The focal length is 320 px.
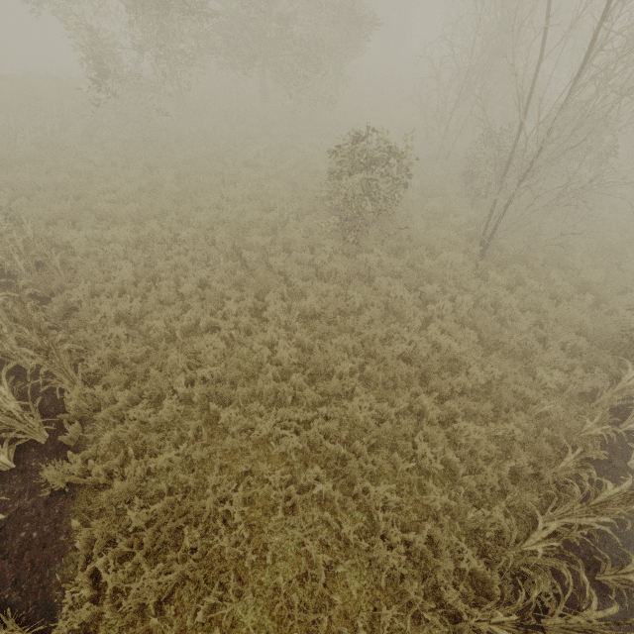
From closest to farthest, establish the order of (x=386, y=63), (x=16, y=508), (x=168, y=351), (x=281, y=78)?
1. (x=16, y=508)
2. (x=168, y=351)
3. (x=281, y=78)
4. (x=386, y=63)

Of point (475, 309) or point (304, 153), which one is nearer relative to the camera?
point (475, 309)

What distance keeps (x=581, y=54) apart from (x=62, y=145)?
91.6 ft

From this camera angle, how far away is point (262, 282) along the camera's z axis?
8258 millimetres

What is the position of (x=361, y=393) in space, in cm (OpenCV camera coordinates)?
(92, 159, 658)

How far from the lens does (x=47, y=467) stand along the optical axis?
15.9ft

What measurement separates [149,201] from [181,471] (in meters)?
9.11

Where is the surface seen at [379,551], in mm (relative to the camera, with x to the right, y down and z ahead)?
(894, 3329, 4504)

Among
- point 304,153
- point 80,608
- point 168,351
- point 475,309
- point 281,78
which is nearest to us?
point 80,608

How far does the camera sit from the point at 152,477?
5.30 metres

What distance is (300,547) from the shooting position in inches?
191

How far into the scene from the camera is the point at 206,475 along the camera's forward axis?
541 cm

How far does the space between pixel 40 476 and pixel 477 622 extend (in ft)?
21.7

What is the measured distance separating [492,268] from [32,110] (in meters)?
20.1

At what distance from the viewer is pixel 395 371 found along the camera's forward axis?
6.88 meters

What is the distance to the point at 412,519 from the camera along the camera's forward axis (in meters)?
5.26

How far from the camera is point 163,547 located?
185 inches

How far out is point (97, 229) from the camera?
9625 mm

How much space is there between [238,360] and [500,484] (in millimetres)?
5335

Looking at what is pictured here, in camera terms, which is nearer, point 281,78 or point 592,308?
point 592,308

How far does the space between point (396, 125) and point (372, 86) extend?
7924 mm

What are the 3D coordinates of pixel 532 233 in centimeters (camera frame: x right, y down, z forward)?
(783, -304, 1152)

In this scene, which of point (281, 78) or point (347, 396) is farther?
point (281, 78)
